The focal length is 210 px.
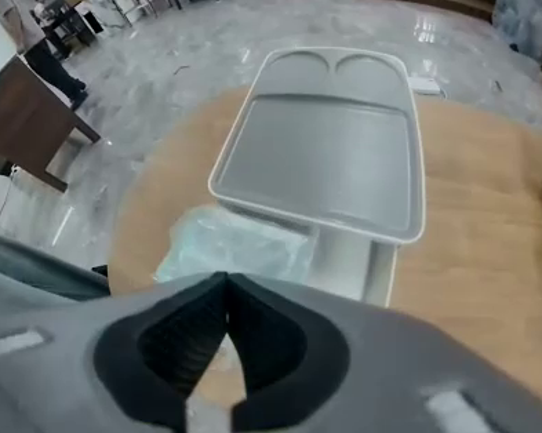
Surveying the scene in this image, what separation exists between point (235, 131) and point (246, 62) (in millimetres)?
1237

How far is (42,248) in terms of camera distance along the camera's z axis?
0.833 meters

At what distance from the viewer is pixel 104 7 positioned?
1.627 meters

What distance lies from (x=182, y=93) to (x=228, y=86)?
0.322 m

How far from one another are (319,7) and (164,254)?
2163mm

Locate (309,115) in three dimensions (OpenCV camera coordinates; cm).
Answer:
(4.7, -11.1, 21.7)

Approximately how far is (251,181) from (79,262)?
1.137 m

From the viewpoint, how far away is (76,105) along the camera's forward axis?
1.291 meters

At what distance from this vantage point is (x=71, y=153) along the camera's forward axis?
1066mm

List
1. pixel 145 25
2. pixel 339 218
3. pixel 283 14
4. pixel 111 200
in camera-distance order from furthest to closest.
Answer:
1. pixel 145 25
2. pixel 283 14
3. pixel 111 200
4. pixel 339 218

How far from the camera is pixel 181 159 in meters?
0.329

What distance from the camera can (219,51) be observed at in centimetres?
119.9

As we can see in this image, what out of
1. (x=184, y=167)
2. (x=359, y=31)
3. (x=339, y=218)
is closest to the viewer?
(x=339, y=218)

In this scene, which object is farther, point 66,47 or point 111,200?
point 66,47

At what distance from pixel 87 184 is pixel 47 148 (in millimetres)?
335

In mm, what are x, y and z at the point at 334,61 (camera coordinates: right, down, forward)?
(97, -205, 237)

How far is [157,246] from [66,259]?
1.059 m

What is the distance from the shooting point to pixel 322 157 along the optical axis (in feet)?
0.661

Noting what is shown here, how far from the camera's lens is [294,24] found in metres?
1.202

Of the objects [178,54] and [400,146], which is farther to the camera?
[178,54]

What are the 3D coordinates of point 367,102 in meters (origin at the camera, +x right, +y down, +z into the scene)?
(0.115, -0.123, 0.211)

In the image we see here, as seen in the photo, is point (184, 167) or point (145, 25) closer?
point (184, 167)

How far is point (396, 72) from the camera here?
222 millimetres
